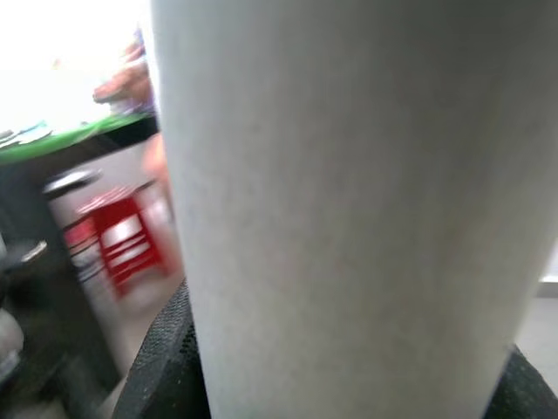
**Question:** Quick one: depth of the spot at <228, 402>? Use meters. Number only.
**Answer:** 0.062

**Question:** Find the depth of the spot at <293, 131>. Use meters. Number only.
**Answer:** 0.044

**Question:** What distance separates the leg @ <349, 201> from the spot at <501, 211>? Use meters. Number only.
**Answer:** 0.020

**Question:** What's the length of the vector from the spot at <440, 329> to the spot at <287, 245>? Use meters. Number only.
**Answer:** 0.027

**Question:** Find the distance between the spot at <293, 131> and the spot at <343, 347>. Use meters. Number only.
**Answer:** 0.034

